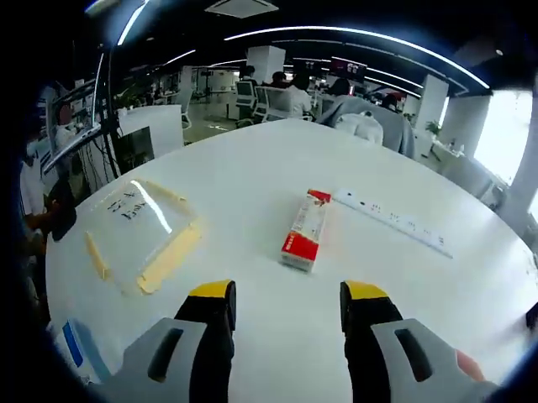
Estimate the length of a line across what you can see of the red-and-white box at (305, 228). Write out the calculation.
Actual span: about 3.7 cm
Edges: (292, 224), (320, 233)
Span in pixels = sqrt((320 - 292)^2 + (233 - 224)^2) = 29 px
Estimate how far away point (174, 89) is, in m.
3.376
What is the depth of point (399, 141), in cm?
83.8
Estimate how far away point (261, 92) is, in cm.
208.9
